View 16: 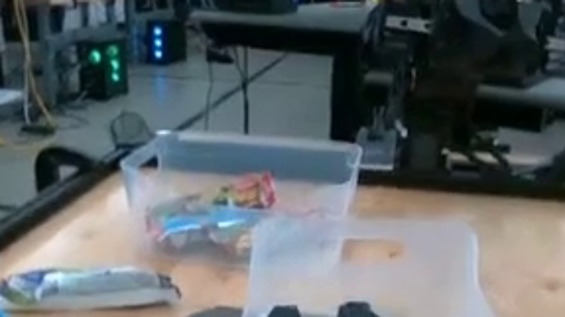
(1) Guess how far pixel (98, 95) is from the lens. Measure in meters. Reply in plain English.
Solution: 5.22 m, roughly.
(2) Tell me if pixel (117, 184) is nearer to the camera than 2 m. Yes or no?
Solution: yes
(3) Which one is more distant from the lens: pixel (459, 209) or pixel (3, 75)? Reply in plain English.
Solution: Pixel (3, 75) is further away.
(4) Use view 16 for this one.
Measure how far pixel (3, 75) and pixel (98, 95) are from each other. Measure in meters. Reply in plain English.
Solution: Just about 0.76 m.
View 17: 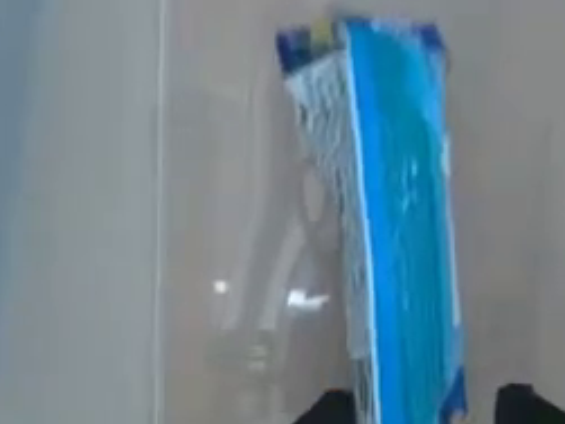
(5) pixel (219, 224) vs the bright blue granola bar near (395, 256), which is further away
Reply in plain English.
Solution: It's pixel (219, 224).
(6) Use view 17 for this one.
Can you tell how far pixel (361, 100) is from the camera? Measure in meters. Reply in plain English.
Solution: Depth: 0.14 m.
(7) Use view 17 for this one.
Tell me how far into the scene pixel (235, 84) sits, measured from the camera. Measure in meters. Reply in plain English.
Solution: Looks like 0.20 m.
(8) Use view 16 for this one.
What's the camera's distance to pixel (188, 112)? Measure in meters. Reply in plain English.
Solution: Approximately 4.54 m.
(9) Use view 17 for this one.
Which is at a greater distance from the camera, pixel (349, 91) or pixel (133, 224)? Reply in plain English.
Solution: Pixel (133, 224) is further away.
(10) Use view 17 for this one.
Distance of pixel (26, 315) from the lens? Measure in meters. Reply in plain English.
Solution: I'd estimate 0.20 m.
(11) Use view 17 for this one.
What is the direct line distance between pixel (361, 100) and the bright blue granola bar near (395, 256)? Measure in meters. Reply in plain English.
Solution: Somewhere around 0.03 m.
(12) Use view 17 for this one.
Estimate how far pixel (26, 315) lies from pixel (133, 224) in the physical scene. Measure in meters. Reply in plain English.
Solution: Best guess: 0.04 m.
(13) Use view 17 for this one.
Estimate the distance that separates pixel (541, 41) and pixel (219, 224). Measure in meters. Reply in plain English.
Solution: That's roughly 0.10 m.
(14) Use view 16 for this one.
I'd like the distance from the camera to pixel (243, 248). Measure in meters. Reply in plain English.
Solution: 0.54 m from the camera.
